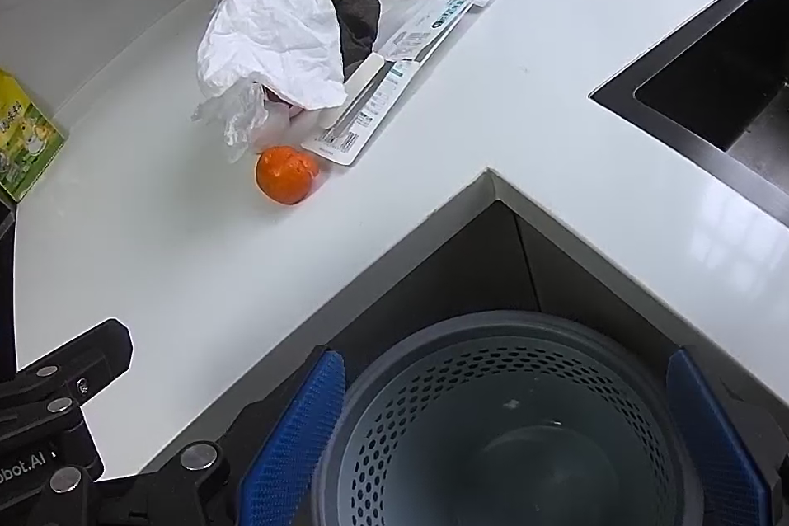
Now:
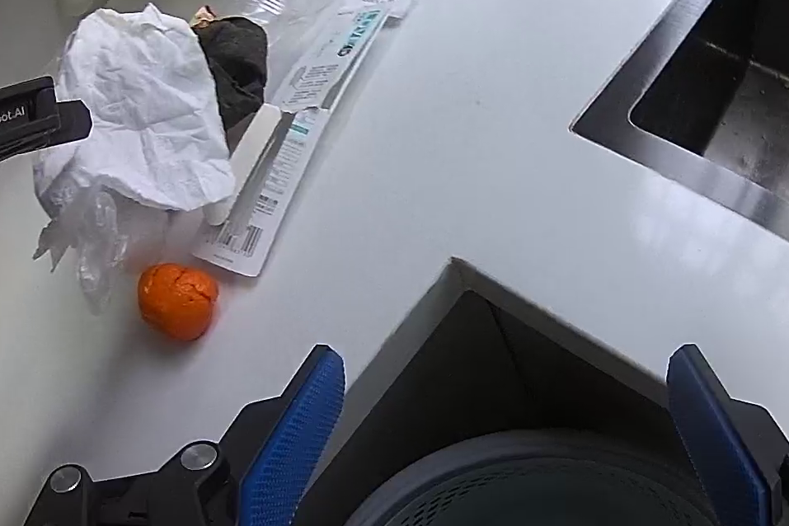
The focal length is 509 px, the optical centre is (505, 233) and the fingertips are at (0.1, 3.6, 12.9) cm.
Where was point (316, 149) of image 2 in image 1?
[406, 88]
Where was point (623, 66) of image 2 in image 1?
[644, 56]
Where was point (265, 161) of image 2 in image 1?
[367, 91]
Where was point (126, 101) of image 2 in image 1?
[273, 31]
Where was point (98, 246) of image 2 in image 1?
[245, 118]
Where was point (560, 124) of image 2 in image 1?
[583, 92]
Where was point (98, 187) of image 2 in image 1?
[251, 79]
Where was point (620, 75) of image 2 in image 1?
[639, 63]
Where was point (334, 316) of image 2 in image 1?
[396, 197]
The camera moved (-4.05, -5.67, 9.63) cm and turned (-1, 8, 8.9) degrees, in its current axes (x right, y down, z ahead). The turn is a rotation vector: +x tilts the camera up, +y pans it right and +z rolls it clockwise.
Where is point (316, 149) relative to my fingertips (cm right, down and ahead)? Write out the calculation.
In image 1: (406, 88)
Lens distortion: small
Without the rotation = (406, 88) rotated by (1, -8, -8.9) degrees = (306, 96)
Shift in y = 96 - 149 = -53 px
Pixels from centre = 96 - 233 = -137 px
Depth = (focal length * move down - pixels from centre * move ahead) / shift = (509 * (-5.67) - (-137) * 9.63) / (-53) = (-2886.03 - (-1319.31)) / (-53) = -1566.72 / (-53) = 29.6 cm
Right of the camera: about -11.7 cm
Down from the camera: about -5.2 cm
From the fingertips = (right, down, depth) - fingertips = (-11.7, -5.2, 29.6) - (0.1, 3.6, 12.9) = (-11.8, -8.8, 16.7) cm
Is that point where the fingertips would close? no
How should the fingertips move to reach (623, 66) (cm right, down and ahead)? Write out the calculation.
In image 1: (644, 56)
Lens distortion: significant, but it mostly cancels in the depth
Without the rotation = (644, 56) rotated by (1, -8, -8.9) degrees = (542, 37)
Shift in x = 542 - 623 = -81 px
Pixels from centre = 542 - 505 = 37 px
Depth = (focal length * move right - pixels from centre * move ahead) / shift = (509 * (-4.05) - 37 * 9.63) / (-81) = (-2061.45 - 356.31) / (-81) = -2417.76 / (-81) = 29.8 cm
Right of the camera: about 7.4 cm
Down from the camera: about -10.4 cm
From the fingertips = (right, down, depth) - fingertips = (7.4, -10.4, 29.8) - (0.1, 3.6, 12.9) = (7.3, -14.0, 16.9) cm
Is that point where the fingertips would close? no
